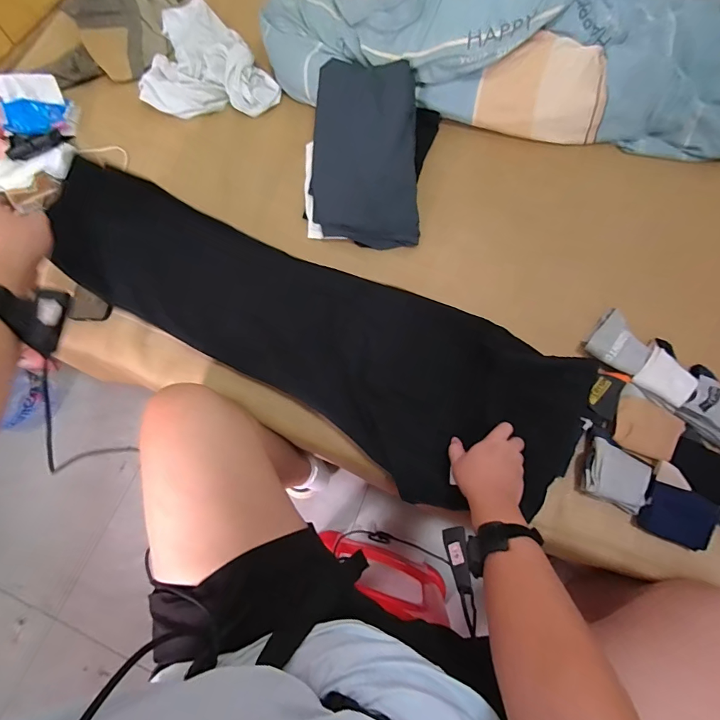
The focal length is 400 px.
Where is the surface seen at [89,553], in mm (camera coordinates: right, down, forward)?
(-669, 479, 983)

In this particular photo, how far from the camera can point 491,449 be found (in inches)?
22.44

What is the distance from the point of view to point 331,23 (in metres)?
0.827

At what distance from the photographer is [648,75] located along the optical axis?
727 millimetres

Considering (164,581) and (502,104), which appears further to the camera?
(502,104)

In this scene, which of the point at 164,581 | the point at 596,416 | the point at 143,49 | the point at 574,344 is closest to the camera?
the point at 164,581

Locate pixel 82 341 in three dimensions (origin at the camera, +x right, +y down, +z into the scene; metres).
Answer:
(-0.495, -0.034, 0.708)

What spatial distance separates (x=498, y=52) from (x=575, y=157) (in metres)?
0.244

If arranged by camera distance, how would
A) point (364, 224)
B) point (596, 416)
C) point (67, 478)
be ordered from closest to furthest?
point (596, 416), point (364, 224), point (67, 478)

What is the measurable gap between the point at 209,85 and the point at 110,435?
906 millimetres

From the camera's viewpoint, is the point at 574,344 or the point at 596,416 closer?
the point at 596,416

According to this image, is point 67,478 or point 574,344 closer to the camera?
point 574,344

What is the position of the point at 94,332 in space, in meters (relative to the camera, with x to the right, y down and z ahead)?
(-0.480, -0.049, 0.716)

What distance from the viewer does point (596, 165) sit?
775mm

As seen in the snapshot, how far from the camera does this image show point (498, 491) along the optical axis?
523mm

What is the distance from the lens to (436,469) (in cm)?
61.4

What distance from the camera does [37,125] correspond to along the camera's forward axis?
0.827 m

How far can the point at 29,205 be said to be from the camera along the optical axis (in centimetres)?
81.8

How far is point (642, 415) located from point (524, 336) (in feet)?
0.686

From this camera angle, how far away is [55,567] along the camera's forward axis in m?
0.983

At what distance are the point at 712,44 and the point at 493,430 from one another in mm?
855

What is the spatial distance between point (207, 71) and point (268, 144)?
0.202 meters

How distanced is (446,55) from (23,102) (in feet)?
2.822
